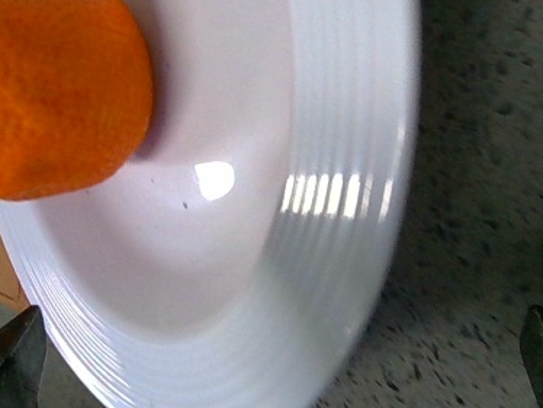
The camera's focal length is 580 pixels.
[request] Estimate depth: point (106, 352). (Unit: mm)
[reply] It's roughly 188 mm from the lens.
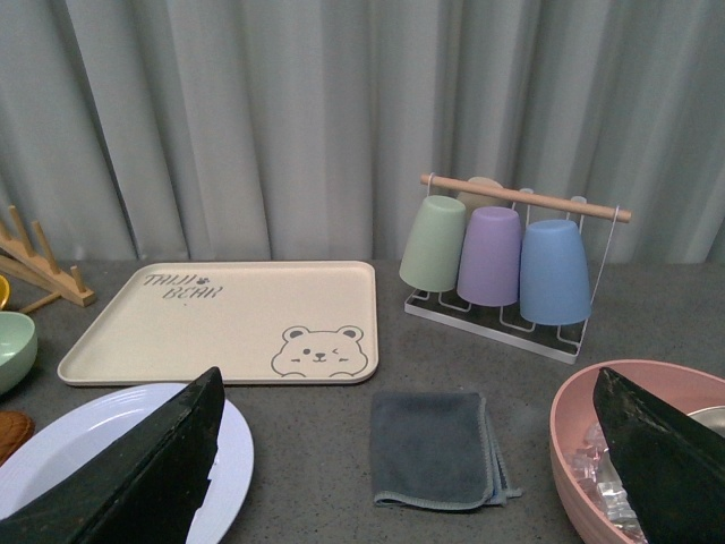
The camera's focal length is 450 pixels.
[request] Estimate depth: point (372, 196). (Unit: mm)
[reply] It's roughly 740 mm from the lens.
